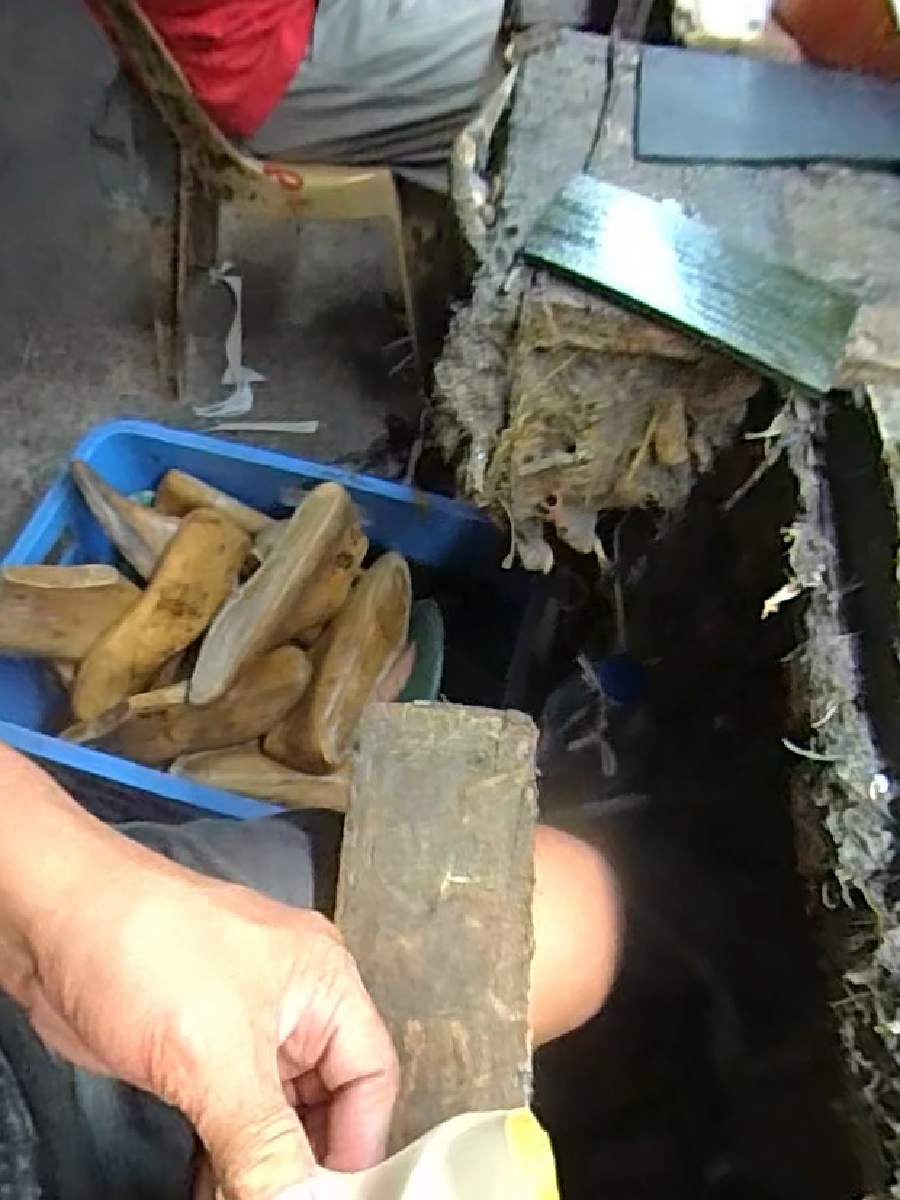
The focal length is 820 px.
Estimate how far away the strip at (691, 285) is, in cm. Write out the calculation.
Edges: (549, 204), (844, 345)
Actual span ≈ 14.7 cm
Apparent span = sqrt((844 - 549)^2 + (345 - 204)^2) = 327 px
Depth = focal length * actual span / apparent span = 820 * 14.7 / 327 = 36.9 cm
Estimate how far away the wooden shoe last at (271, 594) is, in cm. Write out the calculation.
Edges: (346, 490), (188, 702)
Actual span ≈ 24.9 cm
Apparent span = sqrt((346 - 188)^2 + (702 - 490)^2) = 264 px
Depth = focal length * actual span / apparent span = 820 * 24.9 / 264 = 77.3 cm
